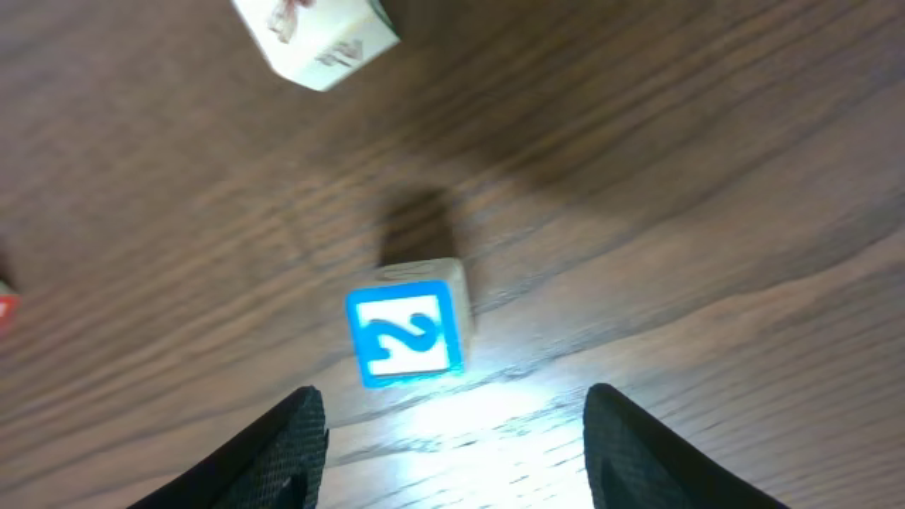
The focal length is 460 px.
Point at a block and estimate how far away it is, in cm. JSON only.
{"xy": [318, 37], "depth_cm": 11.8}
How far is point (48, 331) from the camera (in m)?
0.180
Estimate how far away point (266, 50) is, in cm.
11.9
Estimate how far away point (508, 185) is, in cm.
14.6
